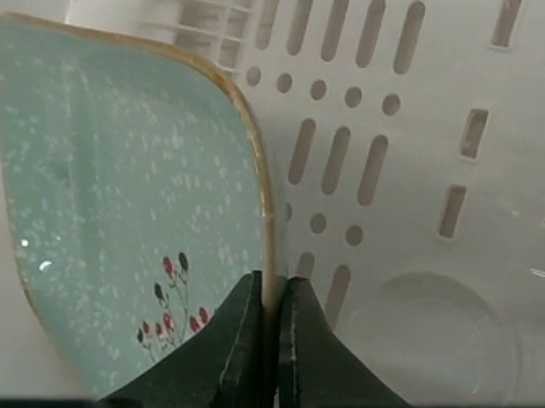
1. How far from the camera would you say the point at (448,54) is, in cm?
Approx. 25.5 centimetres
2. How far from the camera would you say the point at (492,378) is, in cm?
Approx. 24.4 centimetres
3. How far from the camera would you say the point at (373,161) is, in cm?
Approx. 26.9 centimetres
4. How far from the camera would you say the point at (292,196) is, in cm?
Approx. 29.1 centimetres
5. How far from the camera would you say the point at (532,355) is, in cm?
Approx. 23.7 centimetres
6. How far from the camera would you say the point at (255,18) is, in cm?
Approx. 30.6 centimetres
